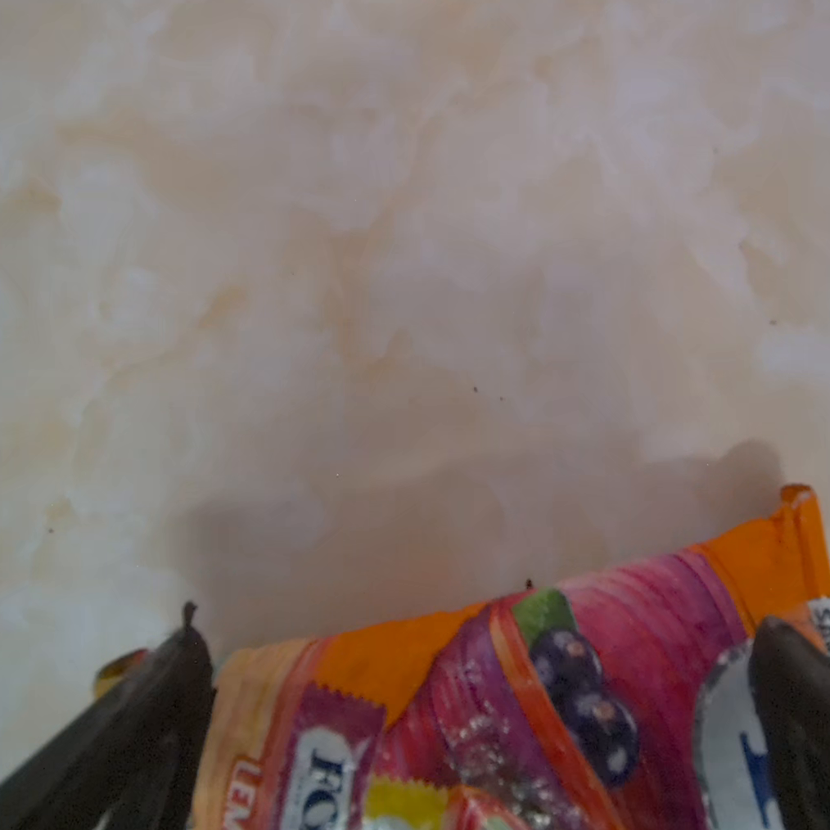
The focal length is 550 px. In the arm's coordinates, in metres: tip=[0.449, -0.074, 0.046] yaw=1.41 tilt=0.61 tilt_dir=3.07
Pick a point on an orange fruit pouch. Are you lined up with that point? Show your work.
Orange fruit pouch: pixel (546, 719)
Where the gripper would land if lowered straight down: (471, 652)
Gap right in the picture ≈ 0.012 m
Gap up in the picture ≈ -0.007 m
Picture right, in the arm's axes = (cos(yaw), sin(yaw)) = (cos(1.41), sin(1.41)) = (0.160, 0.987)
Picture up, in the arm's axes = (-sin(yaw), cos(yaw)) = (-0.987, 0.160)
Move = gap right × picture right + gap up × picture up = 0.012 × (0.160, 0.987) + (-0.007) × (-0.987, 0.160) = (0.009, 0.011) m
Target = tip + move = (0.449, -0.074) + (0.009, 0.011) = (0.458, -0.063) m
Length of the move = √(0.009² + 0.011²) = 0.014 m
Lined up (within 0.02 m)? 0.014 < 0.02, so yes
